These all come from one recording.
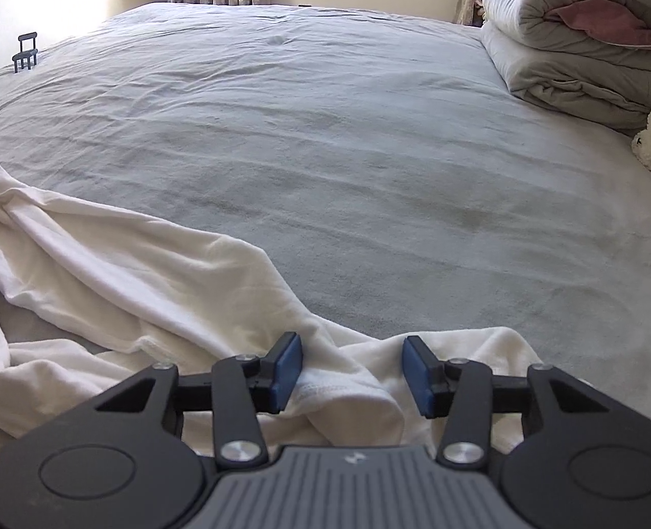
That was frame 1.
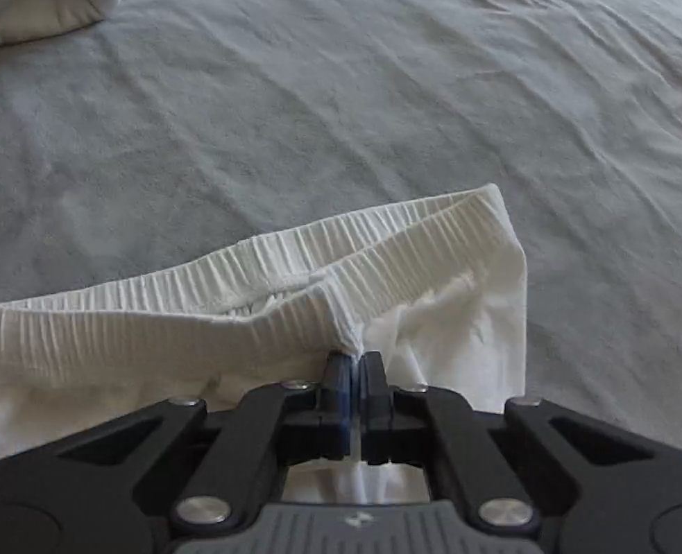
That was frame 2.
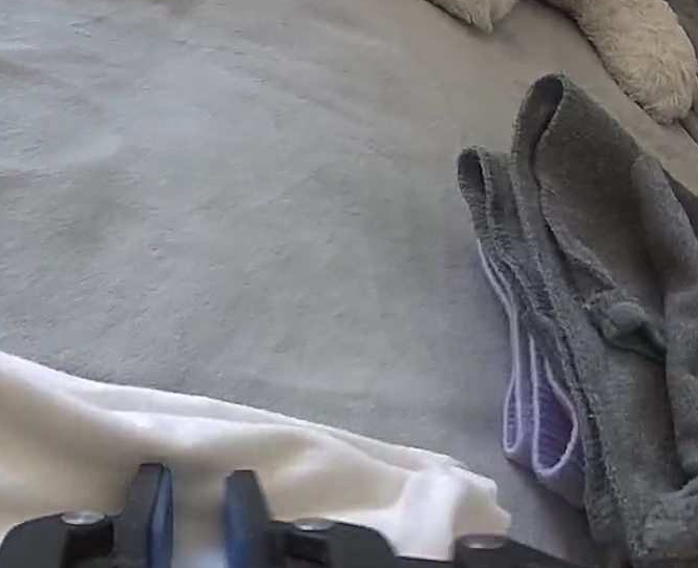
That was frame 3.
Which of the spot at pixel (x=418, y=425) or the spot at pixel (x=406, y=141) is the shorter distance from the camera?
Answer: the spot at pixel (x=418, y=425)
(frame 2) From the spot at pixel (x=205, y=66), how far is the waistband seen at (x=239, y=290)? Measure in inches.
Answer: 5.4 inches
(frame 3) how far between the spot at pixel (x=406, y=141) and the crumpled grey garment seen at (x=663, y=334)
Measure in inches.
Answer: 5.5 inches
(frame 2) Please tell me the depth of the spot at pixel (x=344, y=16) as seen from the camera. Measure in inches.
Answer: 10.9 inches
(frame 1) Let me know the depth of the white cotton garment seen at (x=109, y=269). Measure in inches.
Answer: 7.1 inches
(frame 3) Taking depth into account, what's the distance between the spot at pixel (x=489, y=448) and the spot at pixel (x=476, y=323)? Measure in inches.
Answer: 2.0 inches
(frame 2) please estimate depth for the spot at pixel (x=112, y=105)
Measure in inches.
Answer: 8.6 inches
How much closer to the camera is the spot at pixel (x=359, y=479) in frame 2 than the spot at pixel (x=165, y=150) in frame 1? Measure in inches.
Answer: 7.4 inches
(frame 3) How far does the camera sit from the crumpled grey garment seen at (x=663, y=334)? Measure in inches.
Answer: 8.8 inches
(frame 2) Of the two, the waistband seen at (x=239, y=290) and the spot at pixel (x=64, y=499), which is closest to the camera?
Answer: the spot at pixel (x=64, y=499)
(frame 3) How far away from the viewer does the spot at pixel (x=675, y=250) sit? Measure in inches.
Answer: 9.2 inches
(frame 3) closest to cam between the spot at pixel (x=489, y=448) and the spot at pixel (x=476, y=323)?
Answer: the spot at pixel (x=489, y=448)
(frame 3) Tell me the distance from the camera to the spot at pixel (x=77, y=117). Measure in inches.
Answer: 9.3 inches
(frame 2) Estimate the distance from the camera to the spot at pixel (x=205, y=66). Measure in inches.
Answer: 9.5 inches
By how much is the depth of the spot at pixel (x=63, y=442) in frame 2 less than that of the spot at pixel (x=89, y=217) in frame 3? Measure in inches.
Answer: 5.5 inches
